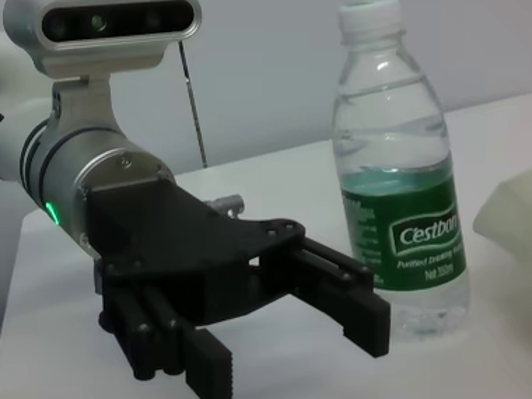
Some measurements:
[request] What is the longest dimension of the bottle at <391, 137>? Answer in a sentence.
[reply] The physical length of the bottle at <391, 137> comes to roughly 18 centimeters.
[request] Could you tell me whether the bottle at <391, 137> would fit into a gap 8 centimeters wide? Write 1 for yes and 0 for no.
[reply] 1
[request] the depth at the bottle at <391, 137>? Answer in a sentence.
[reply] The bottle at <391, 137> appears at a camera distance of 43 centimeters.
